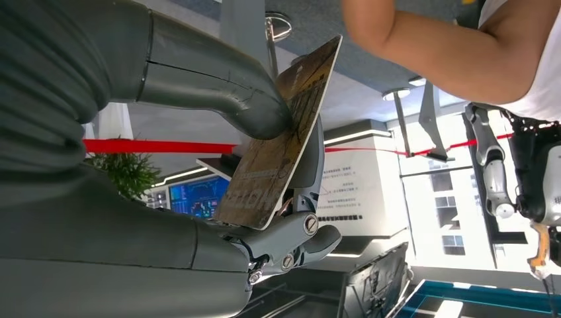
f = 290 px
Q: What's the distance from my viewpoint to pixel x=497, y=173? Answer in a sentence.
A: The distance between the lens and pixel x=497, y=173 is 151.9 cm.
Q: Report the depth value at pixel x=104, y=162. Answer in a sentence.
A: Pixel x=104, y=162 sits 255.9 cm from the camera.
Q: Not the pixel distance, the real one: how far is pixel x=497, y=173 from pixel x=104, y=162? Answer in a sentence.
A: The actual distance between pixel x=497, y=173 and pixel x=104, y=162 is close to 294.8 cm.
